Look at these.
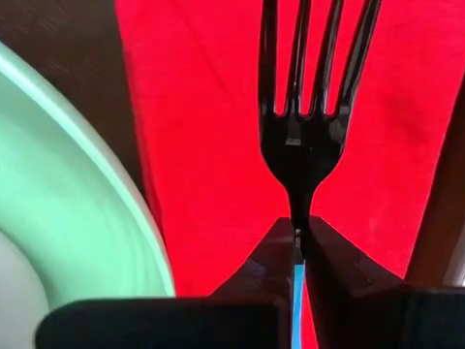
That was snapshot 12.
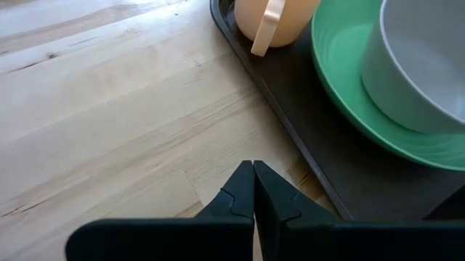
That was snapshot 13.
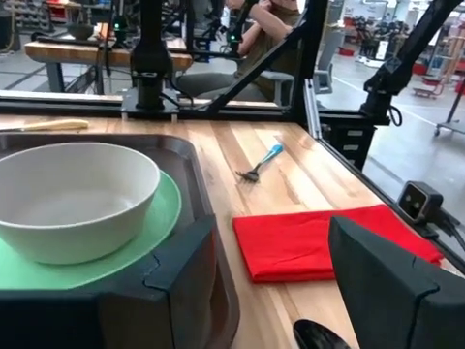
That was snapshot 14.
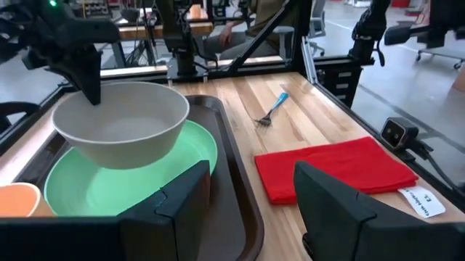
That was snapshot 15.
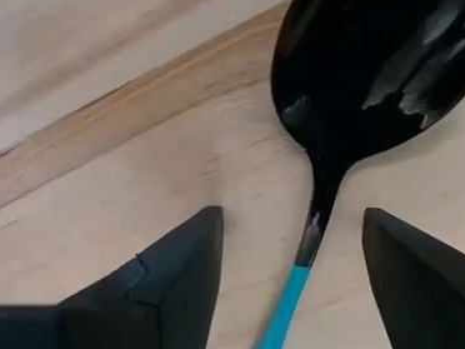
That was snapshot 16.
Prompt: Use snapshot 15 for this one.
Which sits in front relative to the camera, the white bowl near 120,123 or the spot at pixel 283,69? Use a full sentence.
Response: Comparing how far the white bowl near 120,123 and the spot at pixel 283,69 are from the camera, the nearer is the white bowl near 120,123.

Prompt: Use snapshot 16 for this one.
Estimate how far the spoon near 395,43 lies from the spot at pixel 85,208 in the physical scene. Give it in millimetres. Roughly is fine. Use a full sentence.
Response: The distance of the spot at pixel 85,208 from the spoon near 395,43 is about 81 mm.

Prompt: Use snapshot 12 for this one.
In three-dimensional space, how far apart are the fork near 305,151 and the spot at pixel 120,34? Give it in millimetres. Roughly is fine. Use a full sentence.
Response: From the fork near 305,151 to the spot at pixel 120,34 it is 76 mm.

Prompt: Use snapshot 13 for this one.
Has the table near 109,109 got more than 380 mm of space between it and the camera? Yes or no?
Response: no

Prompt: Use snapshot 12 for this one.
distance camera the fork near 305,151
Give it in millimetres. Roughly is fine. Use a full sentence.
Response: The distance from the camera to the fork near 305,151 is 96 mm.

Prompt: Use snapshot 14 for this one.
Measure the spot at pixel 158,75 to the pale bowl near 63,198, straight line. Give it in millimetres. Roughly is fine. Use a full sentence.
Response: The pale bowl near 63,198 lies at a distance from the spot at pixel 158,75 of about 409 mm.

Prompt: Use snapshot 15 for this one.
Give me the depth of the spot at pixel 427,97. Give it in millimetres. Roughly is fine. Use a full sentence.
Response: The camera is separated from the spot at pixel 427,97 by 2846 mm.

